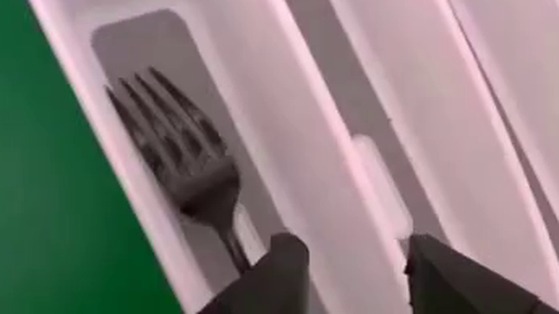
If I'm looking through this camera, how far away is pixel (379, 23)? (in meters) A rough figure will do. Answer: 0.19 meters
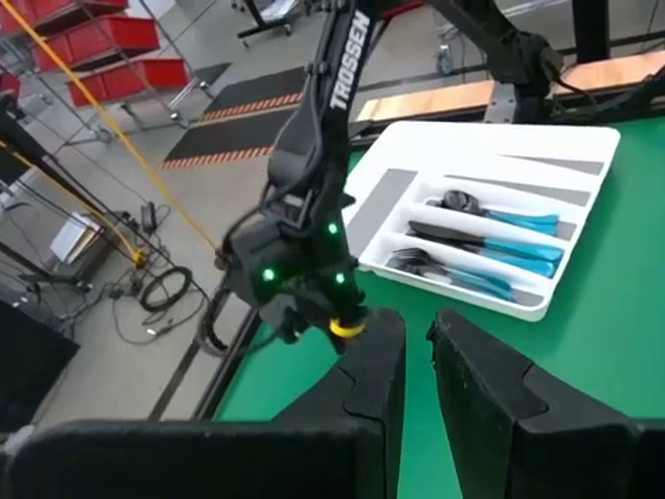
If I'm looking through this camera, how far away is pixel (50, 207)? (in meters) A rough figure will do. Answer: 3.19 meters
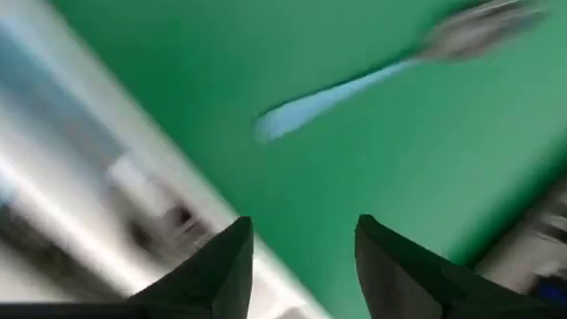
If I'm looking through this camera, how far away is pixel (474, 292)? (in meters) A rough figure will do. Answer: 0.06 meters
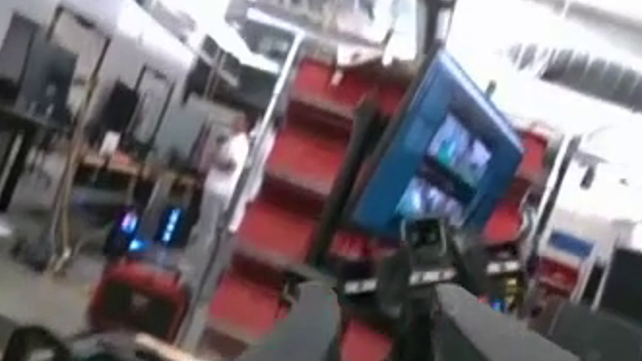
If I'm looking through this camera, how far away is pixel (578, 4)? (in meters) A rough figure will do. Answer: 4.09 meters
